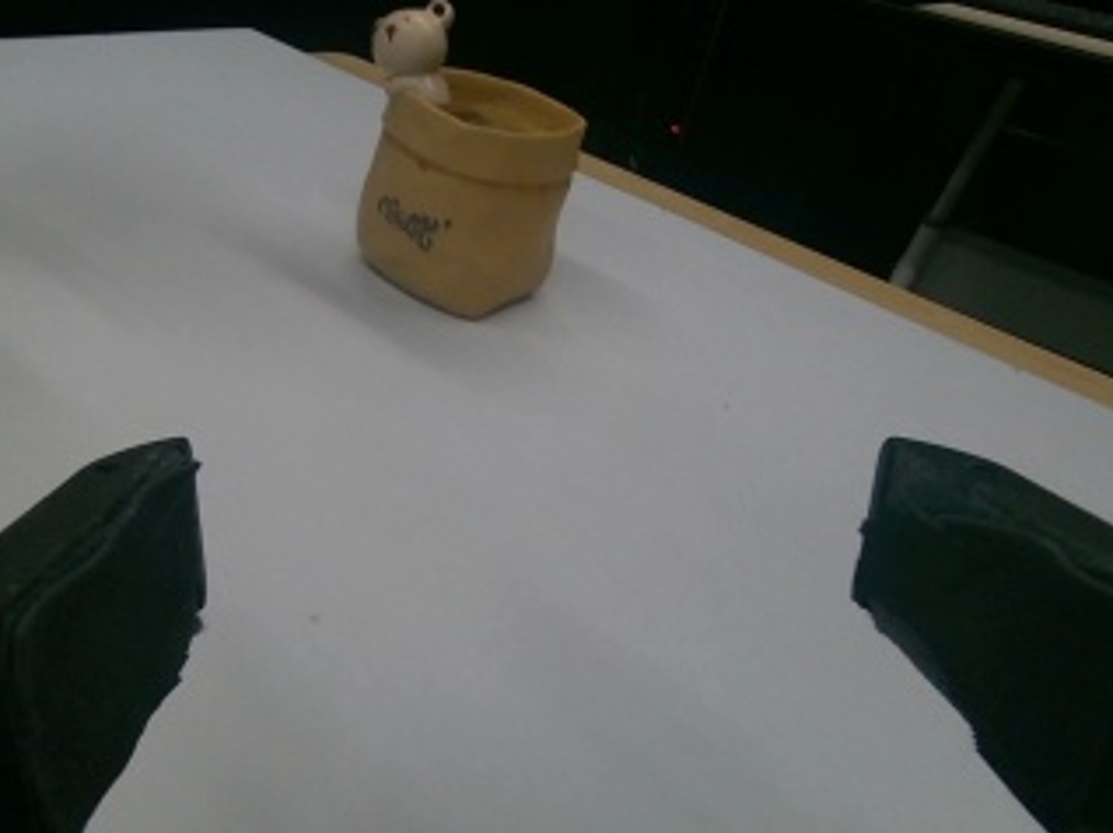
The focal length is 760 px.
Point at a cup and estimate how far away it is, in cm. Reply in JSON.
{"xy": [467, 190], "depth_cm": 28.0}
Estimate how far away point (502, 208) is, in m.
0.284
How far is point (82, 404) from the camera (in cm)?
23.1
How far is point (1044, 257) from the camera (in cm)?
142.7
